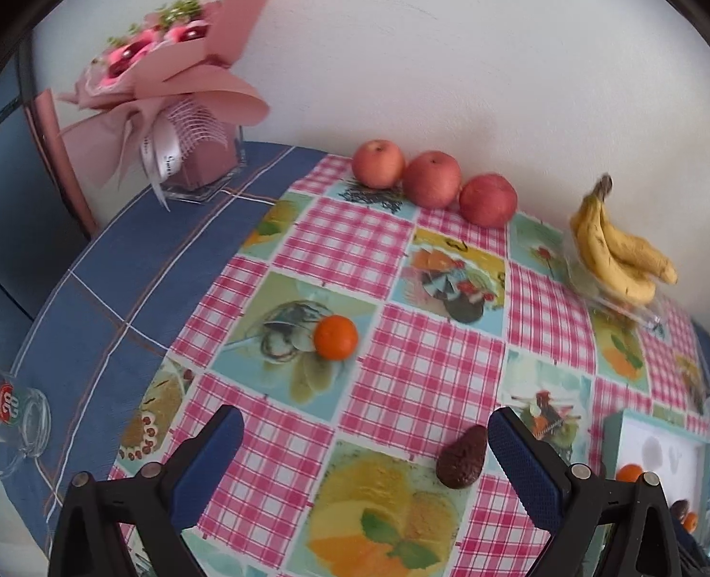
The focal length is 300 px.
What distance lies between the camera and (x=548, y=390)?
0.222 m

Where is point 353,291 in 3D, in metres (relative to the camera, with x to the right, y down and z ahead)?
(-0.002, 0.003, 0.276)

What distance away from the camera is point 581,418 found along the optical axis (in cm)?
20.4

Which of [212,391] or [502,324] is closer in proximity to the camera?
[212,391]

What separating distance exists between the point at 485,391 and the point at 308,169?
14.69 inches

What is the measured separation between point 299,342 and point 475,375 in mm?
155

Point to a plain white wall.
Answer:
[454,70]

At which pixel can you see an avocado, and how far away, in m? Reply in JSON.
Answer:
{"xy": [461, 457], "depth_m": 0.167}

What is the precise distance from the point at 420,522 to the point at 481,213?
332 mm

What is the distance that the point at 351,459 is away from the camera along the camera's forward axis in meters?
0.187

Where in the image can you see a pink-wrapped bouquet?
(166, 74)

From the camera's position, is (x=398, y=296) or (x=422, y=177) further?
(x=422, y=177)

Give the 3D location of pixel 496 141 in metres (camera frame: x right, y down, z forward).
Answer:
(0.195, -0.212, 0.342)

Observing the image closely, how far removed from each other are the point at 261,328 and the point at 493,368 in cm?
21.0

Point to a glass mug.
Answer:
(9, 424)

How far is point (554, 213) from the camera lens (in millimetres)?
371

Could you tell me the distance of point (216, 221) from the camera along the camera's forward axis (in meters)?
0.334

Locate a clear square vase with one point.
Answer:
(205, 168)

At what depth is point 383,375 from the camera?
0.230 metres

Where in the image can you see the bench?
[95, 290]

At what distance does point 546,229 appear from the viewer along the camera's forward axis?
14.73 inches

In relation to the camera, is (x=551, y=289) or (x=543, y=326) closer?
(x=543, y=326)

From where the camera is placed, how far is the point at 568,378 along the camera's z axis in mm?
227
